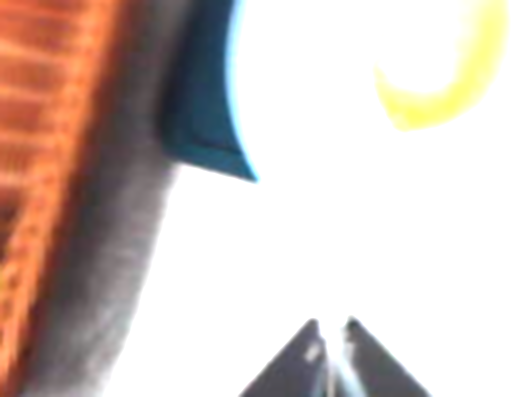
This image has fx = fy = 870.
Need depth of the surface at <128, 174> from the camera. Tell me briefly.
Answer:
Looks like 16.5 in.
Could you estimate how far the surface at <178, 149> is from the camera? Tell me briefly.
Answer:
The depth is 16.1 in.
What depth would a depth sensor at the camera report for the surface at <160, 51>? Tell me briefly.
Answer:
I'd say 16.8 in.
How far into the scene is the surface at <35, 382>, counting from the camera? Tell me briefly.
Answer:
It's about 16.4 in away.
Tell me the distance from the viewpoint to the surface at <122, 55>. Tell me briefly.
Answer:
16.5 in from the camera.
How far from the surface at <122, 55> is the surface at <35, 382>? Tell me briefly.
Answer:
About 6.2 in apart.
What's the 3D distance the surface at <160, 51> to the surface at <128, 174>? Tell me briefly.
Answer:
About 2.5 in.
